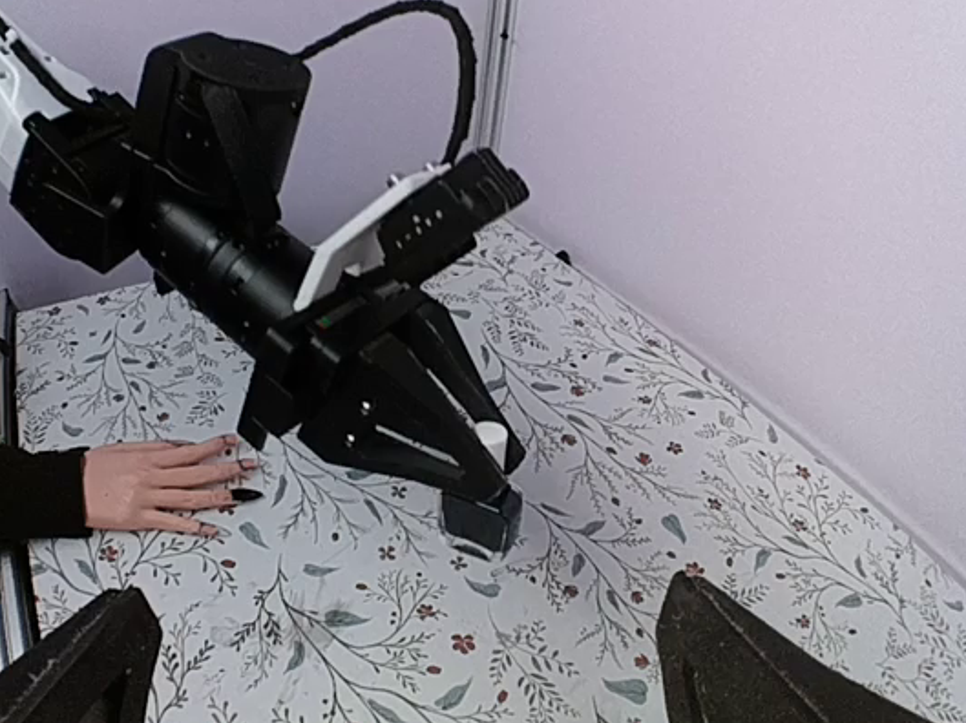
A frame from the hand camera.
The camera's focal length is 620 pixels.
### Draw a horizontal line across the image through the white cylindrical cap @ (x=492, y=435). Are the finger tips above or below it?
The finger tips appear below the white cylindrical cap @ (x=492, y=435) in the image.

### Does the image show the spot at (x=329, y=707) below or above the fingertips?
The spot at (x=329, y=707) appears below the fingertips in the image.

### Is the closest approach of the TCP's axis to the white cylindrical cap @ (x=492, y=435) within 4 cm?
No.

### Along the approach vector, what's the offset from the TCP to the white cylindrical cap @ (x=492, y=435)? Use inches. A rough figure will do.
Roughly 5 in ahead of the tips.

